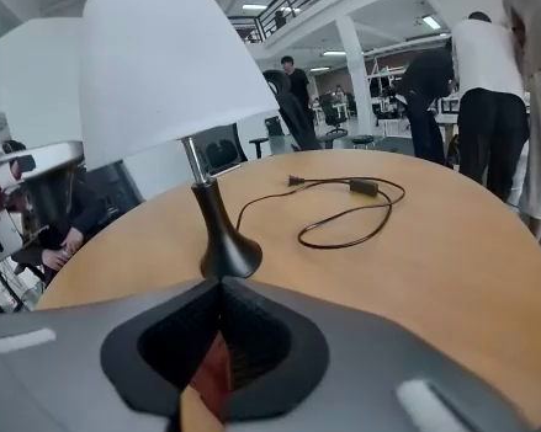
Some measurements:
### Give me the depth of the shade at [163, 63]. In cm, please. Not visible? Then just say "null".
7.6

### Give me the direct distance from the spot at [228, 90] to the spot at [256, 122]. In cm, please.
317.8

